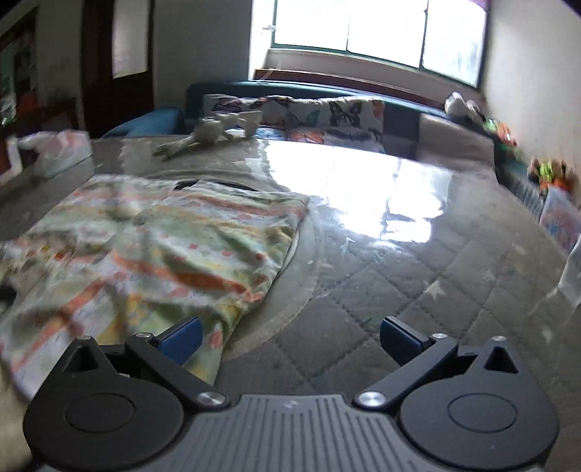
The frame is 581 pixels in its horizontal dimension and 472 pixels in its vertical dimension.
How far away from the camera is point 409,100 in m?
1.794

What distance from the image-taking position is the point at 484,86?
1.880m

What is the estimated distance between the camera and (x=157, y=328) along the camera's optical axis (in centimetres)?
15.5

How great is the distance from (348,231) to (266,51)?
2.387 m

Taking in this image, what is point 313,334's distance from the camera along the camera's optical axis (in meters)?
0.176

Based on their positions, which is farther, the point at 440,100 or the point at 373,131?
the point at 440,100

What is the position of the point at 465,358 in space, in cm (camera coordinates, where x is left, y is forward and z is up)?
(-5.9, 7.1, -4.0)

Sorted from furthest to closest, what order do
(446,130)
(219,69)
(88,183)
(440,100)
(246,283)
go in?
(440,100), (219,69), (446,130), (88,183), (246,283)

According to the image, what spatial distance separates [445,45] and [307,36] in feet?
4.358

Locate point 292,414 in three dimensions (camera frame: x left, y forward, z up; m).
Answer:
(0.000, 0.049, -0.037)

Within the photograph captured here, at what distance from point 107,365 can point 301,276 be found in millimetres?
174

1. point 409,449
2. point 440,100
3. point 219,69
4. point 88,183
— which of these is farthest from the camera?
point 440,100

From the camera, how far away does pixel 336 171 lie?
423mm

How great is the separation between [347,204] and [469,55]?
9.361ft

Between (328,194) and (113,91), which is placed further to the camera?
(113,91)

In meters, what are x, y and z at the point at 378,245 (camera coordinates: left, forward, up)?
(-0.088, 0.266, -0.009)

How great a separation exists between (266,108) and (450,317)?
164.0 centimetres

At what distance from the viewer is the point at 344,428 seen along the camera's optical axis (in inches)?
1.73

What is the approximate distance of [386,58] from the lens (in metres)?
2.047

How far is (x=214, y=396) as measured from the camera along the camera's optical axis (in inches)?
2.16

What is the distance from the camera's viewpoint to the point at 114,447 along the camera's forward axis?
3.2 centimetres

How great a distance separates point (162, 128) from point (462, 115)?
1.988m
